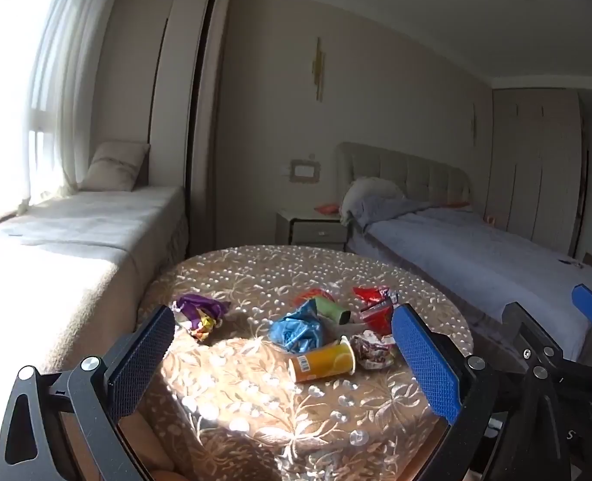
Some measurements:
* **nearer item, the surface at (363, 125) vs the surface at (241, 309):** surface at (241, 309)
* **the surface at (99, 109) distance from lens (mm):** 1234
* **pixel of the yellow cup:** (322, 362)
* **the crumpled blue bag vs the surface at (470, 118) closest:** crumpled blue bag
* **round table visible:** Yes
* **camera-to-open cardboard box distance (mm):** No open cardboard box in this image
